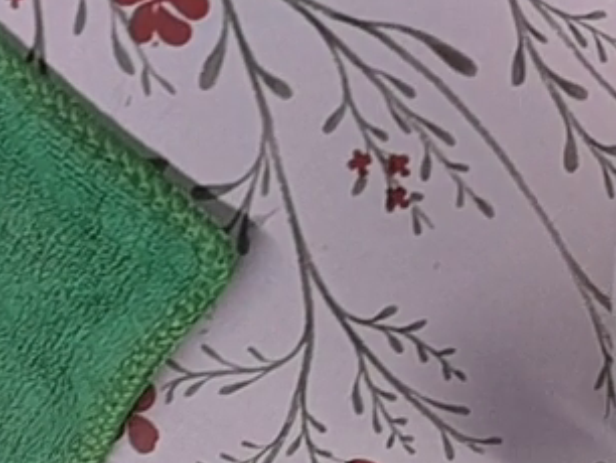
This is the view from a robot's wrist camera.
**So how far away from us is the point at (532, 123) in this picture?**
Roughly 11.2 cm.

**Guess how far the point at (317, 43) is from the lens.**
Approximately 11.0 cm.

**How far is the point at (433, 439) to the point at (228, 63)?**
Just about 7.9 cm.

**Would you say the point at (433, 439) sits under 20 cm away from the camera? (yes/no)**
yes

